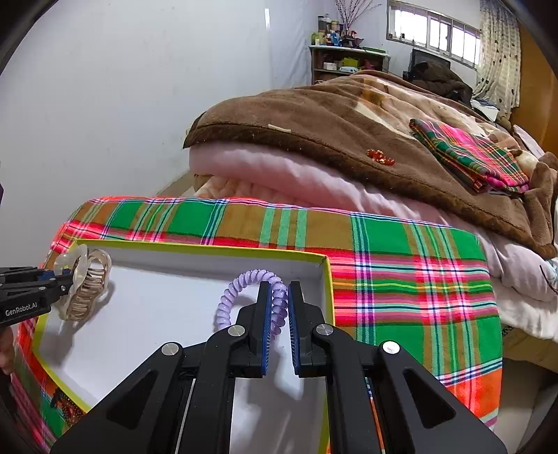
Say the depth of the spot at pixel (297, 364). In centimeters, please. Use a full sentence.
The z-distance from the camera to the spot at pixel (297, 364) is 6.3 centimeters.
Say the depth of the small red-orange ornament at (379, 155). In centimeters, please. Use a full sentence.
The estimated depth of the small red-orange ornament at (379, 155) from the camera is 33.3 centimeters.
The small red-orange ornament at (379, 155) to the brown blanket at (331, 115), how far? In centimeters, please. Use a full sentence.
Measured in 3D, the distance from the small red-orange ornament at (379, 155) to the brown blanket at (331, 115) is 12.4 centimeters.
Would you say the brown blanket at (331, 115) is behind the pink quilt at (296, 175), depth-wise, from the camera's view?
Yes.
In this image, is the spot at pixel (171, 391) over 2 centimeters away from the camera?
Yes.
